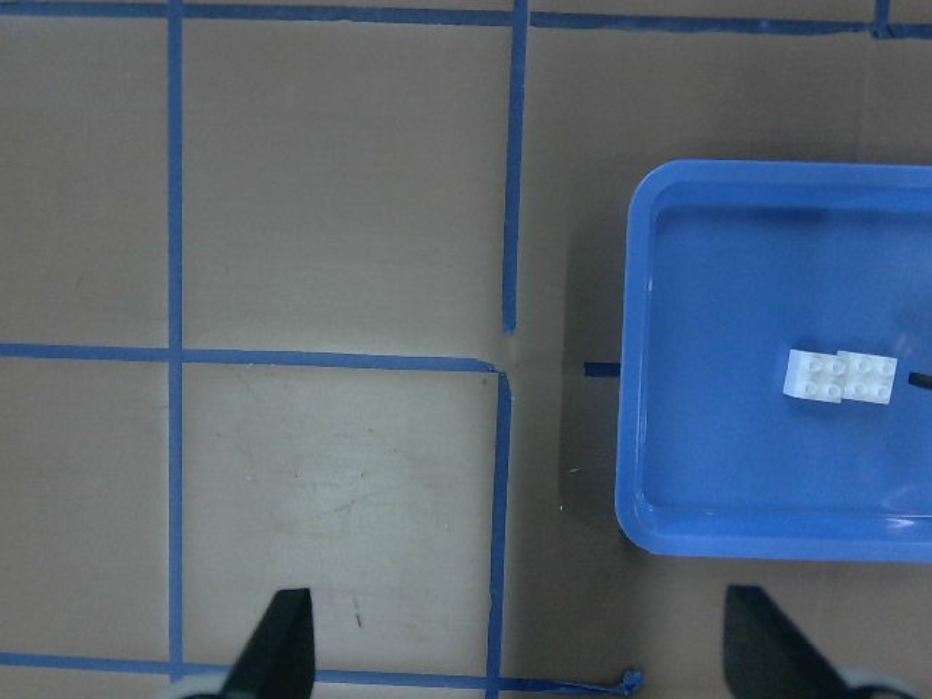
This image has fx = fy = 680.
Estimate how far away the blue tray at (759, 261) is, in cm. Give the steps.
Physical size ≈ 26.5 cm
Edges: (773, 556), (783, 163)
Size in the image = √((783 - 773)² + (556 - 163)²) = 393 px
Distance = focal length × physical size / size in the image = 680 × 26.5 / 393 = 45.9 cm
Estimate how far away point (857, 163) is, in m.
0.47
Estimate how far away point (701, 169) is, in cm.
44.1
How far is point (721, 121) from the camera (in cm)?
47.0
